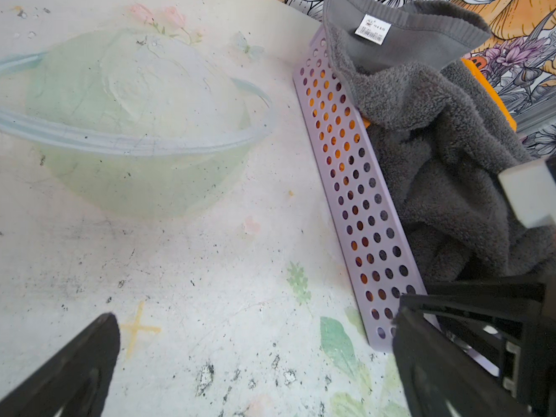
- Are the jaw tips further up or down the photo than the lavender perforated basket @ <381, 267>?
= down
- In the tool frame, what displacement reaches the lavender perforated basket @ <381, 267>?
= 4.4in to the right; 3.8in down; 4.9in forward
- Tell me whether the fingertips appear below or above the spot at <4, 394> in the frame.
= above
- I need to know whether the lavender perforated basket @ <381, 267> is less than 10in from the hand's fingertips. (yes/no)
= yes
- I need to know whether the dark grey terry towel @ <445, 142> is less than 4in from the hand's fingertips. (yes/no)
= no
